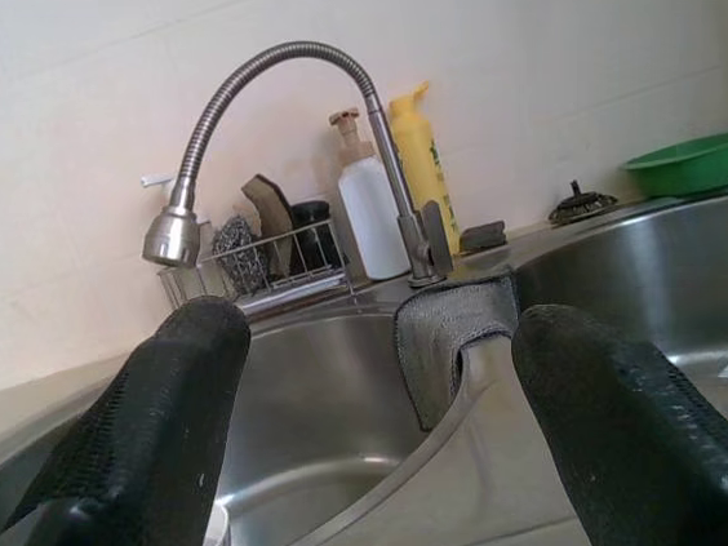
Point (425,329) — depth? 42.5cm
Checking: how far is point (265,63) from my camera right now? 43.7cm
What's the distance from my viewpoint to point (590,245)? 54.4cm
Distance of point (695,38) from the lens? 66.1cm
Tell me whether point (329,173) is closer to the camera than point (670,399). no
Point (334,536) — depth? 19.9cm
